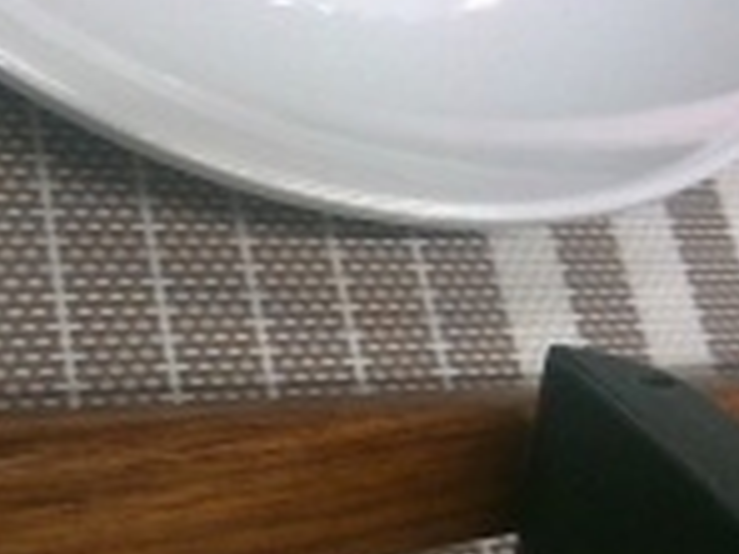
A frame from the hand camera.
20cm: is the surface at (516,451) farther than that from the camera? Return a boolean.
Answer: False
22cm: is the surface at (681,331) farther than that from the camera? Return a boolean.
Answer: False
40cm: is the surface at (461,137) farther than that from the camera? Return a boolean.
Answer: False
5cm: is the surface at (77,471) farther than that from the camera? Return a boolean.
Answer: True
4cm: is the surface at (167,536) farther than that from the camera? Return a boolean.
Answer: True
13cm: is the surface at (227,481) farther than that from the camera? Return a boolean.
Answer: False
